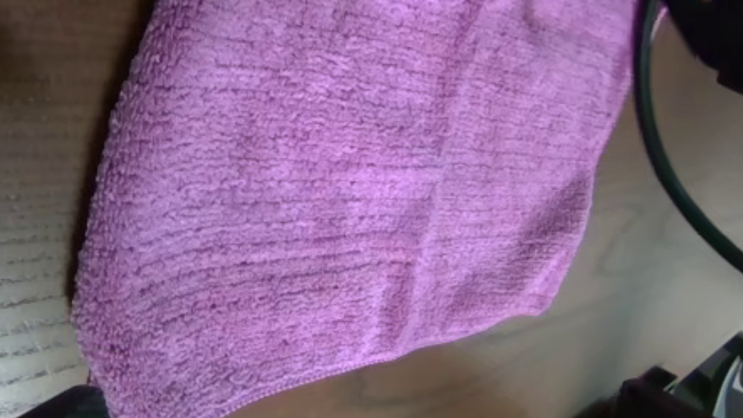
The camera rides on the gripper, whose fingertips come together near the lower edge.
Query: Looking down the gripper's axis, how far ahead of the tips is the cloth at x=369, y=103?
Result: 13.5cm
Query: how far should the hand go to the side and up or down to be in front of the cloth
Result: Right: 0.8cm; up: 1.9cm
